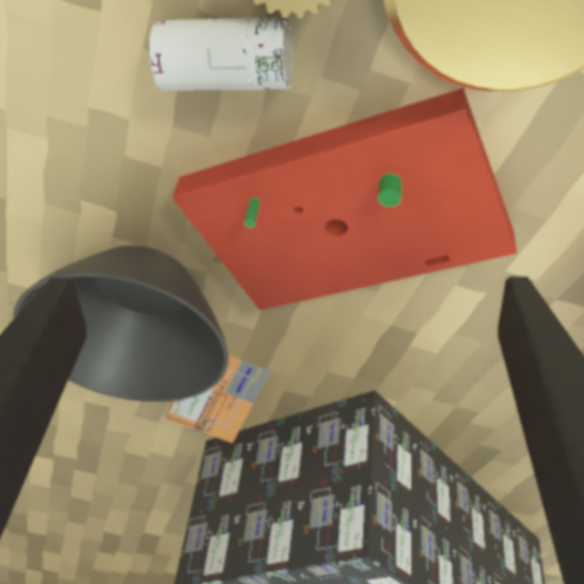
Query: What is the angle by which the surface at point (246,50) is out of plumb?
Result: Approximately 53 deg
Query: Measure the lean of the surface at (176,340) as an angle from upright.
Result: Approximately 35 deg
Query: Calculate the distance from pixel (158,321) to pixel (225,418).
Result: Approximately 8.7 cm
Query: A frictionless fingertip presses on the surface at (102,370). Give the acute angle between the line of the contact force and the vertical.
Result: Approximately 62 deg
